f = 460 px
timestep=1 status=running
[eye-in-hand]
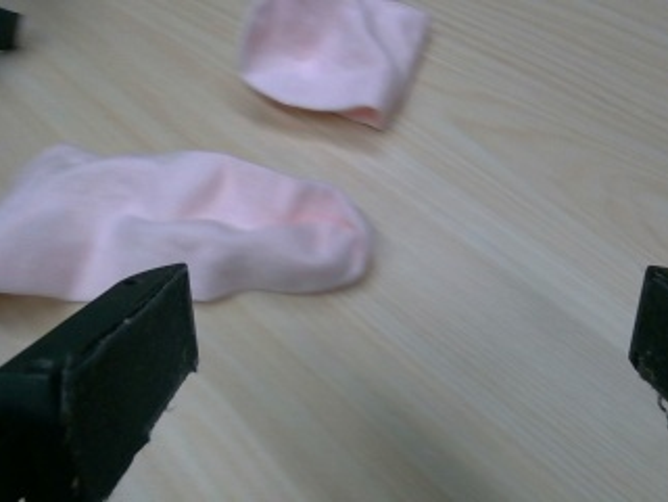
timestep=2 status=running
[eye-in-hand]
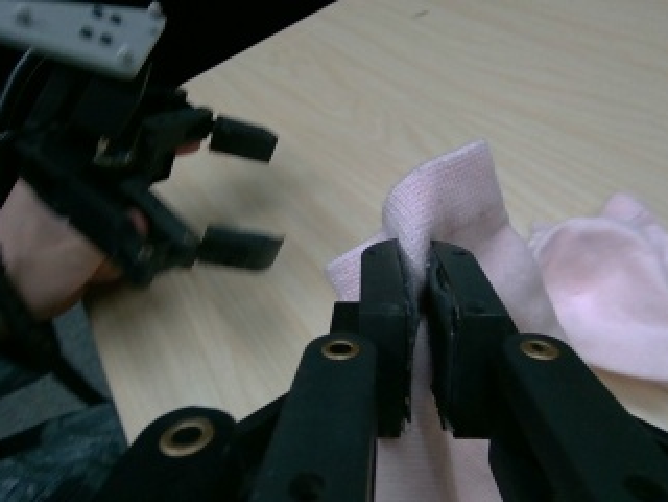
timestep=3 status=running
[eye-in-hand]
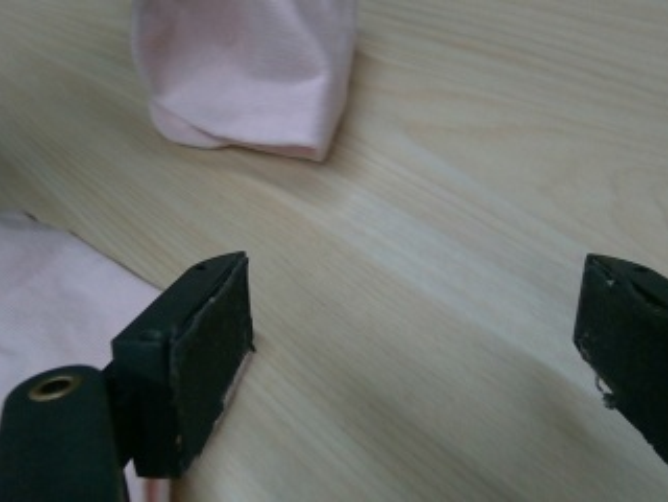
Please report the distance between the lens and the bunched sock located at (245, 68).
about 192 mm
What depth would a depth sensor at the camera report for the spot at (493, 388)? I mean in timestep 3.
about 116 mm
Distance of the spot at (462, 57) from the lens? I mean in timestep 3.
about 187 mm
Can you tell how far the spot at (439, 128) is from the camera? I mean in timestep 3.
about 169 mm
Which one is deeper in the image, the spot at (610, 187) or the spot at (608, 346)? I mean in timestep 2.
the spot at (610, 187)
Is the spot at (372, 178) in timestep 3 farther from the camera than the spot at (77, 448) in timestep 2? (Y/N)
N
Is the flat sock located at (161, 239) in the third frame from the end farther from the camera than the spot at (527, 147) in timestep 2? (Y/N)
N
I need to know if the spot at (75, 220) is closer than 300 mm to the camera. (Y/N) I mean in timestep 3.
Y
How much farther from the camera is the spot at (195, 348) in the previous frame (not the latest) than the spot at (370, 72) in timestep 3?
68 mm
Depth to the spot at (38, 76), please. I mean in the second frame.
about 208 mm
